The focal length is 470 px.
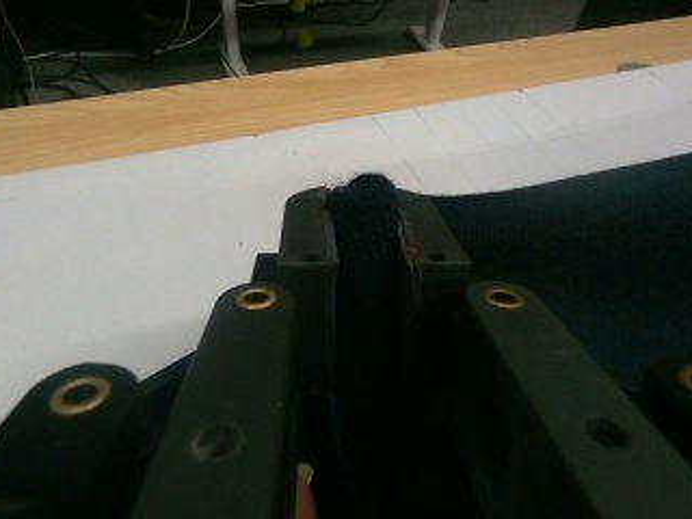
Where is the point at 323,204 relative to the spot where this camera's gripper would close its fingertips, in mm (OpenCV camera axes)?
(-6, -9, 5)

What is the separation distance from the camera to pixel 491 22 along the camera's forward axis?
6.407 feet

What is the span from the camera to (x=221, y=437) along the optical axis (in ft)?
0.174

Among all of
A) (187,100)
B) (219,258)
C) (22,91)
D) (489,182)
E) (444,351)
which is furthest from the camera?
(22,91)

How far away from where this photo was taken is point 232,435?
5.3cm

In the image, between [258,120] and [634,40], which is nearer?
[258,120]

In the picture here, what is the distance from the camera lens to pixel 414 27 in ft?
5.879

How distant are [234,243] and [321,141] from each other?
95 mm

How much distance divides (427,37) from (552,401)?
1.875m

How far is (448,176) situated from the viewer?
28.0cm

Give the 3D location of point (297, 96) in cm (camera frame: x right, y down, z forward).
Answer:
(-3.7, -12.3, 35.3)

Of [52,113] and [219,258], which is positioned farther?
[52,113]

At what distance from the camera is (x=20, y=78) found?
1377 mm

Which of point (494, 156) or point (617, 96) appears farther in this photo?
point (617, 96)

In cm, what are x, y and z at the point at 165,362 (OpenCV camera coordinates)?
(-7.4, 4.2, 19.0)

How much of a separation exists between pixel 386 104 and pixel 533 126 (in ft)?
0.346

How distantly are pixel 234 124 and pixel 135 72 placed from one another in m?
1.402

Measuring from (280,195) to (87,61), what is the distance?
160.1cm

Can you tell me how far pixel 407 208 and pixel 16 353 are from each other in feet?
0.573

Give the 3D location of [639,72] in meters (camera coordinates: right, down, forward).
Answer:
(0.234, -0.150, 0.382)

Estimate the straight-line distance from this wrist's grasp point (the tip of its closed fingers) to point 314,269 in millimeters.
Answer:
24

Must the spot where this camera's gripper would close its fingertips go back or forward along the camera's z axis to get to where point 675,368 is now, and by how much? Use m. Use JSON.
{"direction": "back", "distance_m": 0.041}

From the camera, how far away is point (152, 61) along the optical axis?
1.532m

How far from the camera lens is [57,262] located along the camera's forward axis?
0.215 meters

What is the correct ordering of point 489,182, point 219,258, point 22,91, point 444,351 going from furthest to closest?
point 22,91
point 489,182
point 219,258
point 444,351

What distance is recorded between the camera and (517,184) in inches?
11.05

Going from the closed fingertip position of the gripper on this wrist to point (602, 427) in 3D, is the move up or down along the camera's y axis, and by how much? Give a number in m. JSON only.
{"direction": "down", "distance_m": 0.024}
